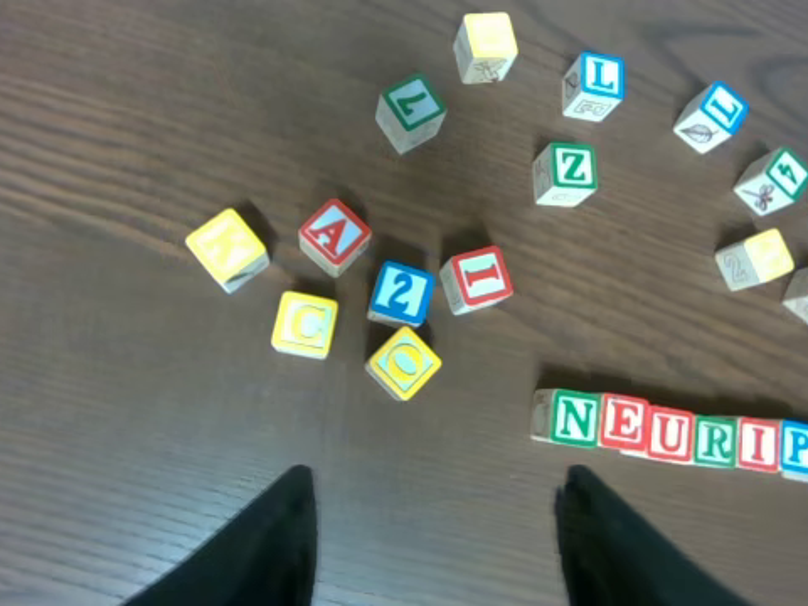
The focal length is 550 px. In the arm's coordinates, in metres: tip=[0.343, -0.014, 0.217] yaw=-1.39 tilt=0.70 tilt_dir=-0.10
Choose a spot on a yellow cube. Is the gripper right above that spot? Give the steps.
Yellow cube: pixel (303, 330)
Spot straight below the gripper: (339, 443)
Offset right in the image ≈ -0.023 m
Offset up in the image ≈ 0.058 m
Image right, in the arm's axes = (cos(yaw), sin(yaw)) = (cos(-1.39), sin(-1.39)) = (0.180, -0.984)
Image up, in the arm's axes = (-sin(yaw), cos(yaw)) = (0.984, 0.180)
Move = offset right · image right + offset up · image up = -0.023 · (0.180, -0.984) + 0.058 · (0.984, 0.180) = (0.053, 0.033) m
Goal = tip + move = (0.343, -0.014) + (0.053, 0.033) = (0.396, 0.019) m
Length of the move = √(0.053² + 0.033²) = 0.062 m
Lined up (within 0.02 m)? 0.062 ≥ 0.02, so no
